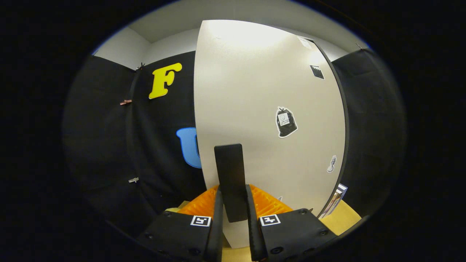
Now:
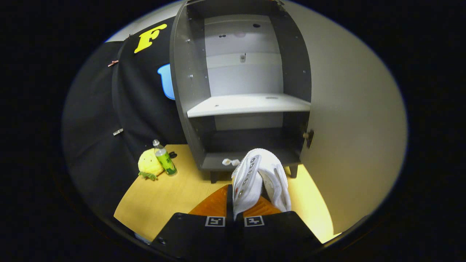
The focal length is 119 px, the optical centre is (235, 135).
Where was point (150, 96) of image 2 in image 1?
[169, 156]
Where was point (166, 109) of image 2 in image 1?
[186, 172]
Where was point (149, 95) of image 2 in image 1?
[168, 155]
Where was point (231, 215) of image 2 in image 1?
on the gripper
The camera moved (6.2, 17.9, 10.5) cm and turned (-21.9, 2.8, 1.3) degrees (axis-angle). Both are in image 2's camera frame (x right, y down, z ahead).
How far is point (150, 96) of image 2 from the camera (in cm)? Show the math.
Match in image 1: (169, 156)
Lens distortion: too large to triangulate
Depth by eye ≈ 54.6 cm
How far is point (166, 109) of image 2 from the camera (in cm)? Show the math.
Match in image 1: (186, 172)
Lens distortion: too large to triangulate
Depth by eye ≈ 60.2 cm
